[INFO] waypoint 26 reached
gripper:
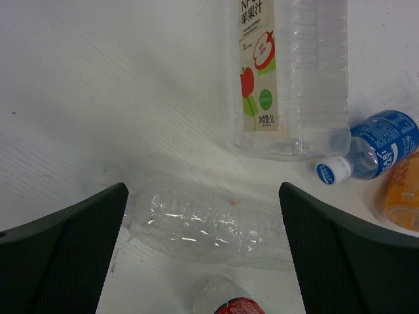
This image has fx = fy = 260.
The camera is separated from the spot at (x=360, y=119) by 32.9cm.
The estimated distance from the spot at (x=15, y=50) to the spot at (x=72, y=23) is 4.7cm.
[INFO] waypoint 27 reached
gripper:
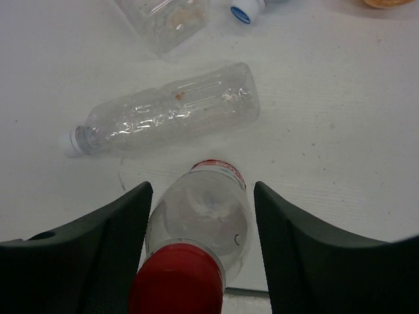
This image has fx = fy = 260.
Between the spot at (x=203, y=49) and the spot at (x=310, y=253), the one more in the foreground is the spot at (x=310, y=253).
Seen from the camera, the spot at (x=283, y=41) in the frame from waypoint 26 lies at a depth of 19.0cm.
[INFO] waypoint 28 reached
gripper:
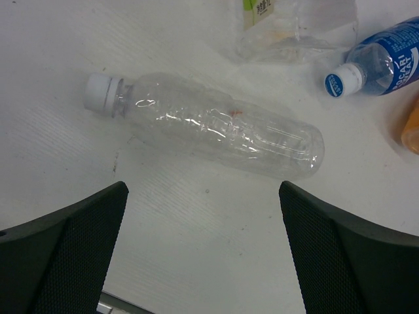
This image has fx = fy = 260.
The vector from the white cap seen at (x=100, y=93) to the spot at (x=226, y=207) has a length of 17.1cm.
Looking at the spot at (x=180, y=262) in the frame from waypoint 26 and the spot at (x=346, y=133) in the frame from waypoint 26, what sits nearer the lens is the spot at (x=346, y=133) in the frame from waypoint 26.
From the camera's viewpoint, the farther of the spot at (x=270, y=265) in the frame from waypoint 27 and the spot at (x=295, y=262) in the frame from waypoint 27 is the spot at (x=270, y=265) in the frame from waypoint 27.
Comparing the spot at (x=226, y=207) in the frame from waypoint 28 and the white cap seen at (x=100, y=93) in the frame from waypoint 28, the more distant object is the spot at (x=226, y=207) in the frame from waypoint 28.
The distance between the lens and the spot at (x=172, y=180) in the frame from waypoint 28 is 26.2cm.
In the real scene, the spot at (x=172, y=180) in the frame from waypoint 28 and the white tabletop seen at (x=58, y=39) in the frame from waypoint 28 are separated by 15.9cm, point to point.
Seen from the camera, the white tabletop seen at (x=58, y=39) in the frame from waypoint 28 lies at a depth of 21.3cm.
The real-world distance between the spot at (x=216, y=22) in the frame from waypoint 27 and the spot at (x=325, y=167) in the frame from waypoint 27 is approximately 20.9cm.
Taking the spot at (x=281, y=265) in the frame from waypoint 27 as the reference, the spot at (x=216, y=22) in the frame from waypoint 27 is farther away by 18.7cm.
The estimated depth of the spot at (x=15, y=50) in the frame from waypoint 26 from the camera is 18.9cm.
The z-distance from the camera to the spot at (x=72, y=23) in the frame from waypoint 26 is 20.1cm.
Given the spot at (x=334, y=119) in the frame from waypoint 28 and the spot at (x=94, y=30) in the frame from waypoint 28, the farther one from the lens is the spot at (x=334, y=119) in the frame from waypoint 28.
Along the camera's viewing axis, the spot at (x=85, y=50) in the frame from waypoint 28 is 22.0cm out.
